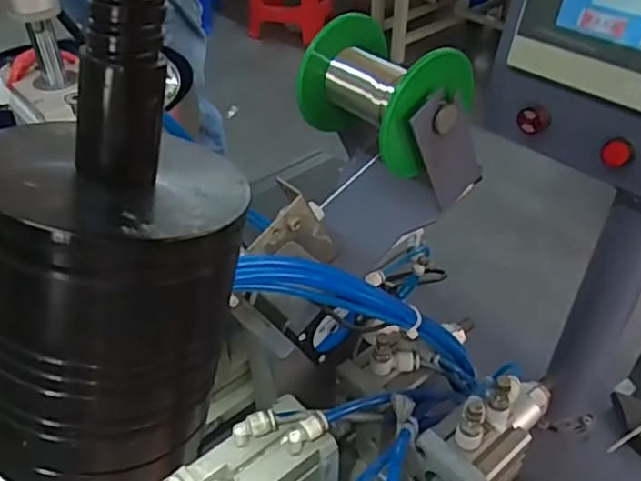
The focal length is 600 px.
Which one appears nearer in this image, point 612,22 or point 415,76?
point 415,76

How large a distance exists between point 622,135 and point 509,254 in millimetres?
1179

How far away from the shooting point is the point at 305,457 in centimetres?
34.3

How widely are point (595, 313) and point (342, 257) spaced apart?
9.08 inches

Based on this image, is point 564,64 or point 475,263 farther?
point 475,263

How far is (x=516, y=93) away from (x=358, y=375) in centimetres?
21.5

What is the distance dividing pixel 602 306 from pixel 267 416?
0.286m

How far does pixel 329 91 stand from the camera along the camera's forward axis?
356 millimetres

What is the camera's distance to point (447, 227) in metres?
1.585

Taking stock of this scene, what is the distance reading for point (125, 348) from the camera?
0.097m

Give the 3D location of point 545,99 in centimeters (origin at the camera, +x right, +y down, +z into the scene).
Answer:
(14.5, -9.1, 39.0)

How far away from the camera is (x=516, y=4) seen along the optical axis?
15.02 inches

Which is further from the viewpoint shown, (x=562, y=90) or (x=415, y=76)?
(x=562, y=90)

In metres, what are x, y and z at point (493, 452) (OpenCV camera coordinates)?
(0.102, 0.125, 0.350)

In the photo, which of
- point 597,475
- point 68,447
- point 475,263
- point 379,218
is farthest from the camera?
point 475,263

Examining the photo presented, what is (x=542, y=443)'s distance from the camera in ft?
1.759

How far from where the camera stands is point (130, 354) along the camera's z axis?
0.322 feet

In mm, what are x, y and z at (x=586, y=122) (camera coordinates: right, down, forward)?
(165, -73, 374)

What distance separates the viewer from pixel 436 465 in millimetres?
350

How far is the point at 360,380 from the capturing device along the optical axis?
392 mm

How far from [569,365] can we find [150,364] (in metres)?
0.489

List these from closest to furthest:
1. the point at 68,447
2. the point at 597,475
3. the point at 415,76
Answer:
the point at 68,447 → the point at 415,76 → the point at 597,475

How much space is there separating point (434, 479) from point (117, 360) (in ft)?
1.005
